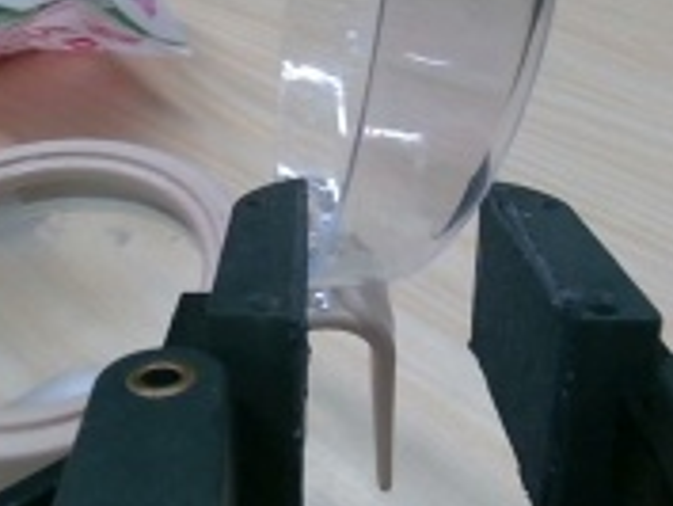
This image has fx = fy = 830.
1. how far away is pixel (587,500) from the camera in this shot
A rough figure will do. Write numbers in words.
three inches
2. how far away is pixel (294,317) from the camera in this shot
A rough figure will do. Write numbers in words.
three inches
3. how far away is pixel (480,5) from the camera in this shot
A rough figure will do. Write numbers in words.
four inches
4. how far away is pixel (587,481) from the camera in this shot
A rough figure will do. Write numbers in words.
three inches
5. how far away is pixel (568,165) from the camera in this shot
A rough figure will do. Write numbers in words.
thirteen inches
